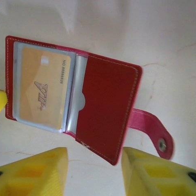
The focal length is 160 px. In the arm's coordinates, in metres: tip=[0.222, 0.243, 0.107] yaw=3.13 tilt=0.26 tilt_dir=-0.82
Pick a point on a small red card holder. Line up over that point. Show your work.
Small red card holder: pixel (106, 102)
Where the gripper would land: (107, 112)
Offset right in the picture ~ -0.002 m
Offset up in the picture ~ 0.009 m
Picture right, in the arm's axes = (cos(yaw), sin(yaw)) = (cos(3.13), sin(3.13)) = (-1.000, 0.012)
Picture up, in the arm's axes = (-sin(yaw), cos(yaw)) = (-0.012, -1.000)
Move = offset right * picture right + offset up * picture up = -0.002 * (-1.000, 0.012) + 0.009 * (-0.012, -1.000) = (0.002, -0.009) m
New position = tip + move = (0.222, 0.243) + (0.002, -0.009) = (0.224, 0.234) m
Length of the move = sqrt(0.002**2 + (-0.009)**2) = 0.009 m
Already lined up (within 0.02 m)? 0.009 < 0.02, so yes
